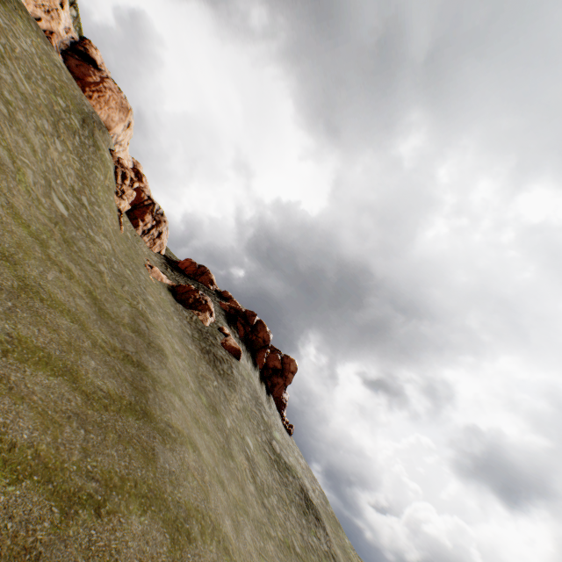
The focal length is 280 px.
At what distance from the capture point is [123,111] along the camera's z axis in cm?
3872

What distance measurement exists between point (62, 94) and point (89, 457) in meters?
30.4

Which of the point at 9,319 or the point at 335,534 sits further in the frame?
the point at 335,534

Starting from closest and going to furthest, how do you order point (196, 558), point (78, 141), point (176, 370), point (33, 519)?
1. point (33, 519)
2. point (196, 558)
3. point (176, 370)
4. point (78, 141)

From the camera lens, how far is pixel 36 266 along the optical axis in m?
10.4

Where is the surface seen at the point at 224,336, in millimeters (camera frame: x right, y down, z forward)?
(-6607, 6505, 32781)

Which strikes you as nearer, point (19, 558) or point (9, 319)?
point (19, 558)

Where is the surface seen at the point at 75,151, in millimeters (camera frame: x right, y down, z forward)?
(-16247, -10263, 22266)

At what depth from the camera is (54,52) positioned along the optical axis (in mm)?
30391

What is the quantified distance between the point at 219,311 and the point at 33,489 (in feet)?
111

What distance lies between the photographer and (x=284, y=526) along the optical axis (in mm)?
18297

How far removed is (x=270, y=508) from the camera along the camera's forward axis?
1811 cm

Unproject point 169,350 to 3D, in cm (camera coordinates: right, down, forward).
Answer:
(-708, 442, 1778)

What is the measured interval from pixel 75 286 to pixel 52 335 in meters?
4.42

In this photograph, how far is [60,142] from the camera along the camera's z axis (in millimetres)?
19984

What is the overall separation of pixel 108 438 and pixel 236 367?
2218cm

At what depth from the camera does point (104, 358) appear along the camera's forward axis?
412 inches

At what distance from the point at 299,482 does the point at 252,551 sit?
15.5 meters

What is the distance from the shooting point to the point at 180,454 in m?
9.84

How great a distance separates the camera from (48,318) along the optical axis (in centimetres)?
912

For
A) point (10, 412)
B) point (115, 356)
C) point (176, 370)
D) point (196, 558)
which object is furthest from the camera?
point (176, 370)

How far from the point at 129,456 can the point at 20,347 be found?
4.08m

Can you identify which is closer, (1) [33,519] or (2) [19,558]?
(2) [19,558]
